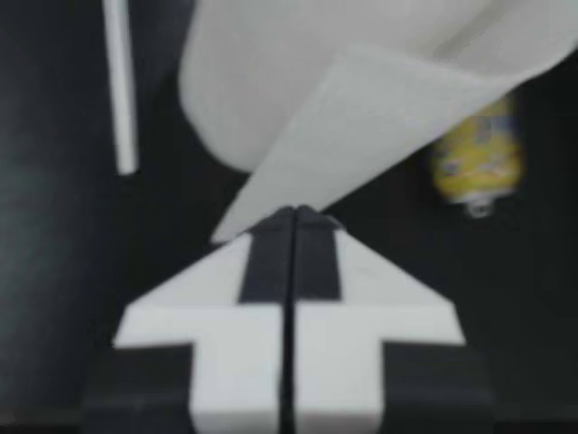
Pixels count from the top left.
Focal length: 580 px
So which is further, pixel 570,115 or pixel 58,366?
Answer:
Pixel 570,115.
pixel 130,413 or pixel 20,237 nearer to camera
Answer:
Pixel 130,413.
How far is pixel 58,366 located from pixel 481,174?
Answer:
32.4 cm.
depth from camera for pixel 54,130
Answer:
39.7 cm.
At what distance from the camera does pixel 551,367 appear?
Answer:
49.0 cm.
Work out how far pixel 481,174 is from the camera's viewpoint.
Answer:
42.8 cm.
